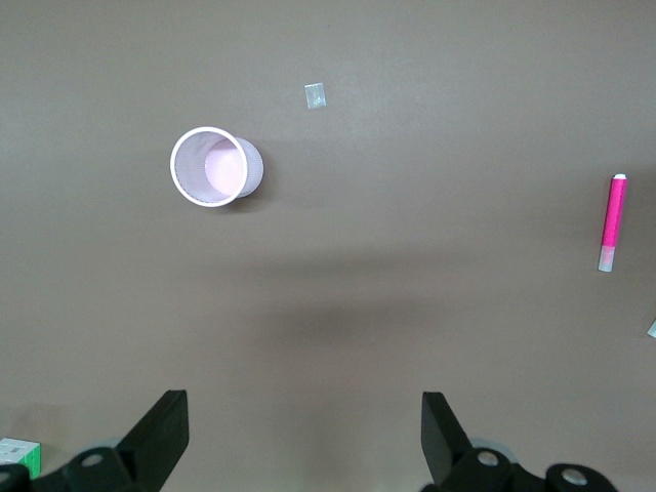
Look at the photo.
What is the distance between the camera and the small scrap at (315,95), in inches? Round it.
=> 20 in, roughly.
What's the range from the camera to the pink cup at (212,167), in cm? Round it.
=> Its depth is about 54 cm.
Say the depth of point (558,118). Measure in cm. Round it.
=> Approximately 51 cm.
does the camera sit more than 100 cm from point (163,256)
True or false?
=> false
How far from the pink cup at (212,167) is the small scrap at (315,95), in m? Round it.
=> Estimated: 0.17 m.
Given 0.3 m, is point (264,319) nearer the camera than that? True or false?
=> false
